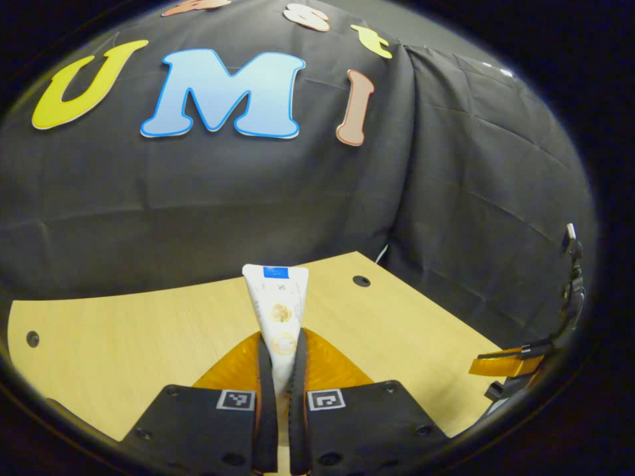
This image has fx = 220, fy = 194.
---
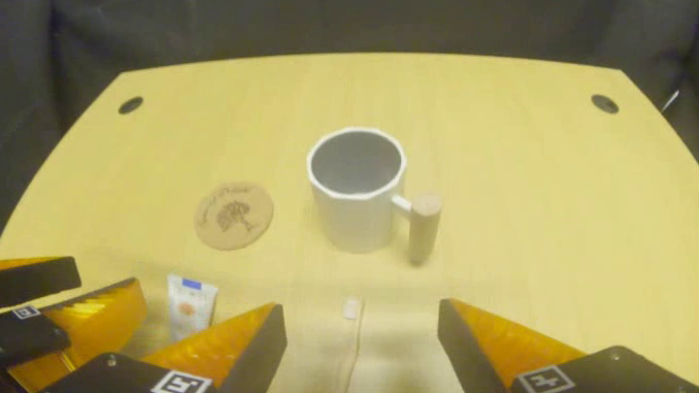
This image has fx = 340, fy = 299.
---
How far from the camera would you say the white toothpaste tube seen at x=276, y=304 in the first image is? ~125 mm.
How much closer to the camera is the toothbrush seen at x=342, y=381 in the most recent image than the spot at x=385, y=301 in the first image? 304 mm.
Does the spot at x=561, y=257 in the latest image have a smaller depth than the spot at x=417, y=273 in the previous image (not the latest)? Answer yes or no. Yes.
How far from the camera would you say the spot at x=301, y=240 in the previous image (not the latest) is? ~761 mm.
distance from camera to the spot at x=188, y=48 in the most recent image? ~683 mm.
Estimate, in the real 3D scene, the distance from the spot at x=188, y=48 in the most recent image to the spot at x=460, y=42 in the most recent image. ~622 mm.
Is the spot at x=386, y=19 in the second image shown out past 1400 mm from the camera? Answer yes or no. No.
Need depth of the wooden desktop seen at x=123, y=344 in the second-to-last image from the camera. ~199 mm.
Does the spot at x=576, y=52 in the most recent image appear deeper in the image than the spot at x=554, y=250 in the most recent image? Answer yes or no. Yes.
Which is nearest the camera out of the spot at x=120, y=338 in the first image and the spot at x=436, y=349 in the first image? The spot at x=120, y=338 in the first image.
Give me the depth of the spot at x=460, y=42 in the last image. ~576 mm.
